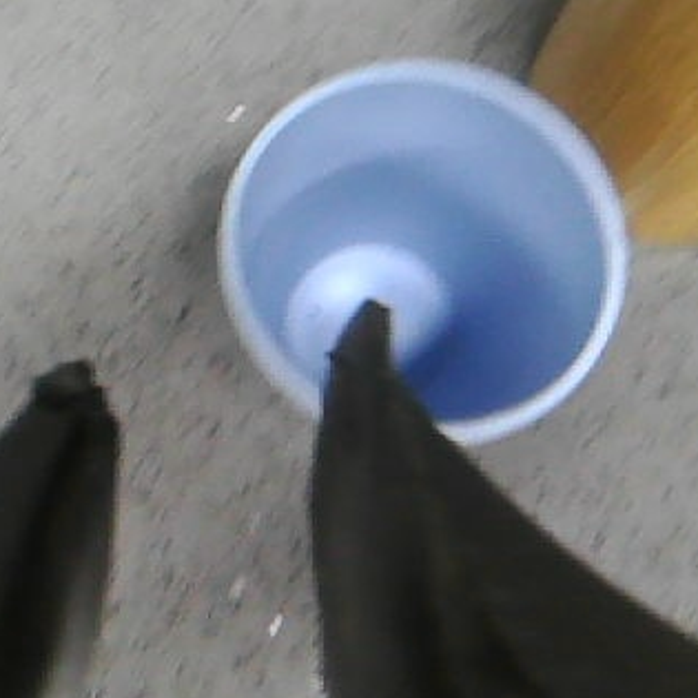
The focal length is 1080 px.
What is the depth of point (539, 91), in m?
0.308
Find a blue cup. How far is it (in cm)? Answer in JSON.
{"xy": [424, 189], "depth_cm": 25.7}
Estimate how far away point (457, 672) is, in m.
0.075
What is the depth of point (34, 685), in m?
0.080
